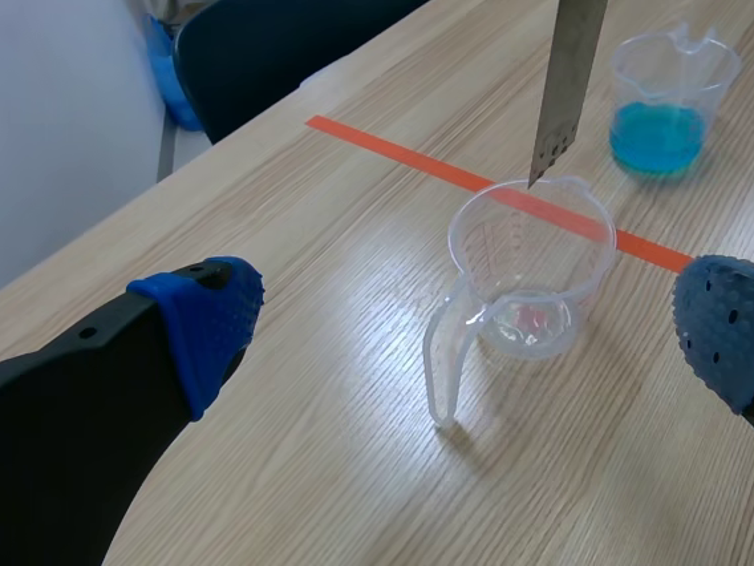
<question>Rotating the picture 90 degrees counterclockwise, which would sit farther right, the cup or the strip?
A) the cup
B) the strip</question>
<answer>B) the strip</answer>
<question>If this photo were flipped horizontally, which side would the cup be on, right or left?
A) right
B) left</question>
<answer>B) left</answer>
